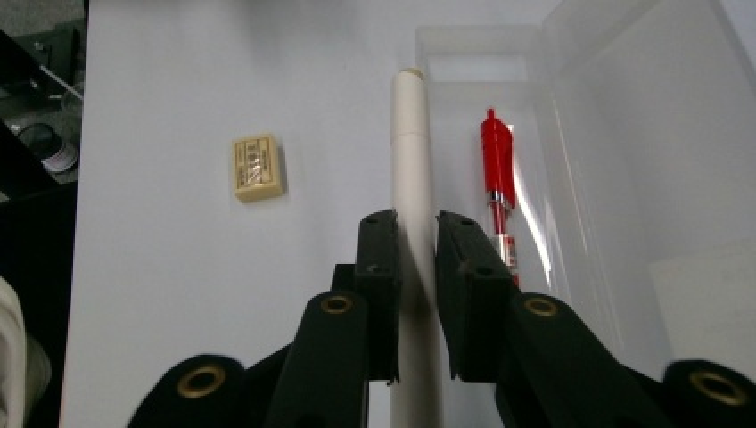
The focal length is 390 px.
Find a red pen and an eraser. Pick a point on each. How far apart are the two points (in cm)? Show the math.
Red pen: at (494, 131), depth ≈ 20.6 cm
Eraser: at (259, 184), depth ≈ 19.6 cm
Difference across the image ≈ 12.5 cm
Depth difference = 20.6 − 19.6 = 1.0 cm
Distance = √(difference across the image² + depth difference²) = √(12.5² + 1.0²) = 12.5 cm
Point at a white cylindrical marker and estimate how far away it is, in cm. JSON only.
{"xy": [416, 393], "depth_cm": 8.2}
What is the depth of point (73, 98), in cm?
111.1
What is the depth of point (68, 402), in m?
0.171
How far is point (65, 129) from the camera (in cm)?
107.2
